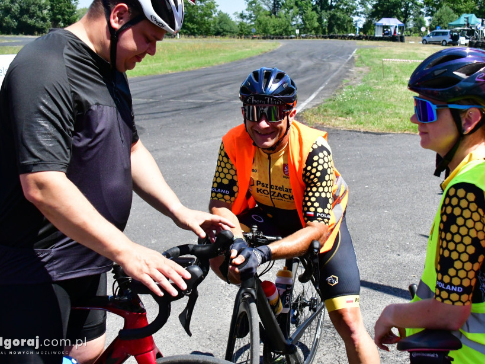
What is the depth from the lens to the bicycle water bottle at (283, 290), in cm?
335.7
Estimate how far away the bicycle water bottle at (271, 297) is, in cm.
313.1
